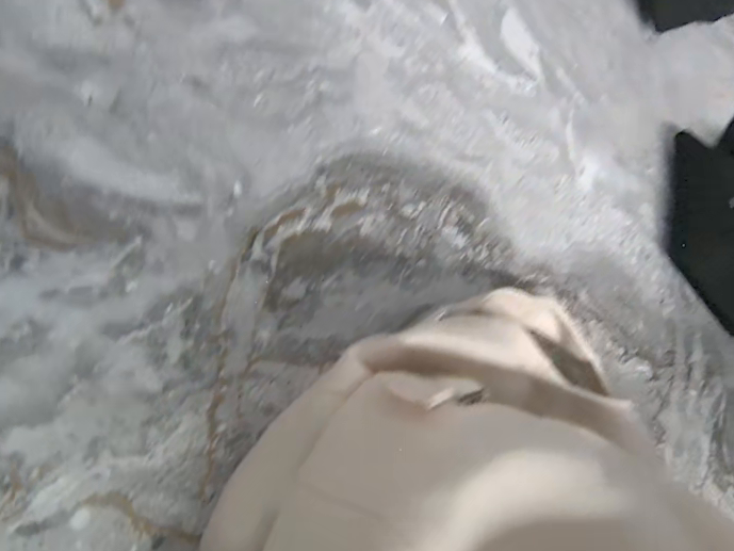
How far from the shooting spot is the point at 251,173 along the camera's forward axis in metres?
0.257

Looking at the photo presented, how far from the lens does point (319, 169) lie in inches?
10.59

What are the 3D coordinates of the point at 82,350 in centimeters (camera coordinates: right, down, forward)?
(-7.7, 1.8, 22.4)

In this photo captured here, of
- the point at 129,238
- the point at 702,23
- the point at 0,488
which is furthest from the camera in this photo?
the point at 702,23

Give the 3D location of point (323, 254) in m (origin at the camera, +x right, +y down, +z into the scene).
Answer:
(-0.013, -0.009, 0.264)

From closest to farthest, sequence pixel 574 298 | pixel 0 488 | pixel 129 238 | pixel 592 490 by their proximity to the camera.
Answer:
1. pixel 592 490
2. pixel 0 488
3. pixel 129 238
4. pixel 574 298

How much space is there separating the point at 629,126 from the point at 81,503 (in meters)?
0.292

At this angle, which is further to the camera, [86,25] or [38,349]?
[86,25]

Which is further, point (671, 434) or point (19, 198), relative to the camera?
point (671, 434)

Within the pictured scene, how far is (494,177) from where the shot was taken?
0.310 m

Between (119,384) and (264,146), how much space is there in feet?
0.283

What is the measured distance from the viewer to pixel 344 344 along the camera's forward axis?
262mm

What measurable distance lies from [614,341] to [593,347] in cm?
1.6

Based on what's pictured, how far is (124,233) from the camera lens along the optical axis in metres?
0.235

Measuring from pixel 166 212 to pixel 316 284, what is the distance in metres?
0.054

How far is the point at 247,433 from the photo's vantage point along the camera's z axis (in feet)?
0.792

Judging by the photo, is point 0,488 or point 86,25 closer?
point 0,488

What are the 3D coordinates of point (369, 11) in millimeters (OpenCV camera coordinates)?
(2, -103, 293)

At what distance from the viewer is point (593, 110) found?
1.151ft

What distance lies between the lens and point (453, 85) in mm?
307

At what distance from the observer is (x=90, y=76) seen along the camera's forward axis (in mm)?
237

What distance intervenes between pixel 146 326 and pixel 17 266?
0.120ft

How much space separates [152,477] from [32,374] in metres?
0.042
